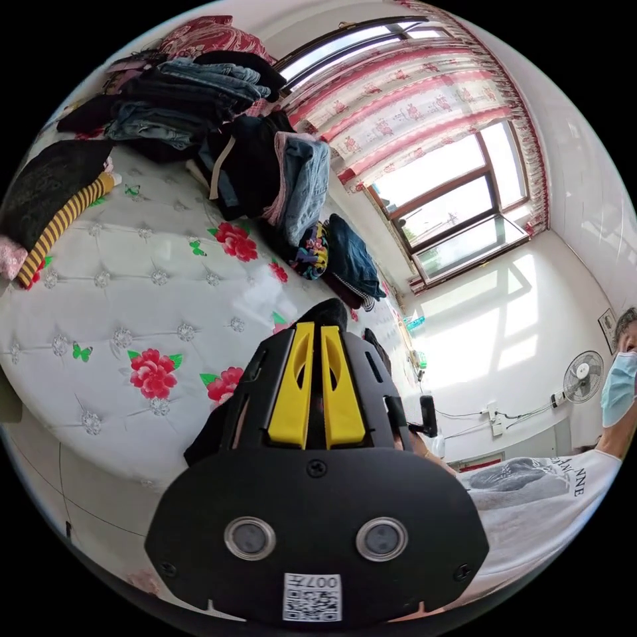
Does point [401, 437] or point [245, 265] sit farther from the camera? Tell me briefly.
The farther one is point [245, 265].
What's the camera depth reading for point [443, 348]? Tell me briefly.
I'd estimate 183.8 cm.
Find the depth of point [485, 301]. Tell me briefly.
Maybe 165.1 cm.
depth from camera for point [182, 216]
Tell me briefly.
Depth: 35.9 cm.
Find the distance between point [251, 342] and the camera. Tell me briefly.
I'd estimate 41.0 cm.
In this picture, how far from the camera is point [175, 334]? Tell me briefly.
Its depth is about 27.8 cm.
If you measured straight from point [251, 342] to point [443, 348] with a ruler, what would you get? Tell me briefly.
Straight line: 211.9 cm.
